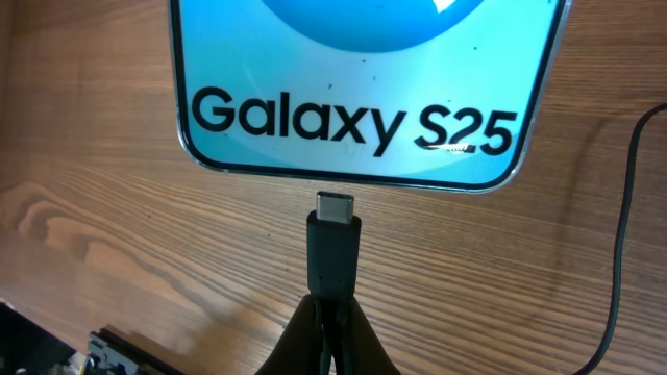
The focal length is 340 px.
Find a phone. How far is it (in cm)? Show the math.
Position in the image: (378, 92)
Endpoints: (176, 96), (541, 96)
Size in pixels = 541 − 176 = 365 px
Real size ≈ 6.6 cm
Depth = focal length × real size / size in pixels = 340 × 6.6 / 365 = 6.1 cm
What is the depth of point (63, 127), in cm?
56.3
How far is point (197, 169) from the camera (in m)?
0.422
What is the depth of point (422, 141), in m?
0.062
